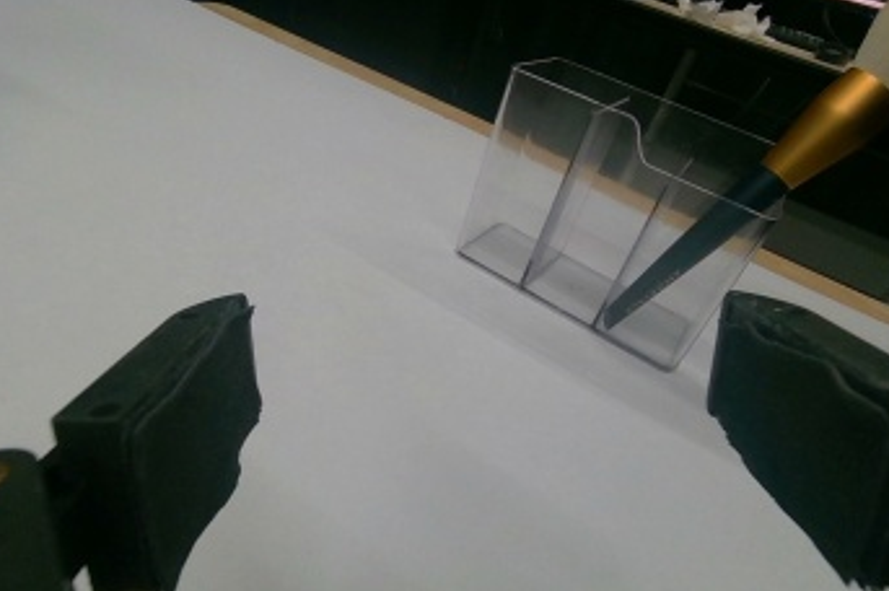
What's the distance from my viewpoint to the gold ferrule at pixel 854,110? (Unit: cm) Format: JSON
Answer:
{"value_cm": 21.7}
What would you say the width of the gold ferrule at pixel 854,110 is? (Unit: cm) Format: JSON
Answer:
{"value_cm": 2.5}
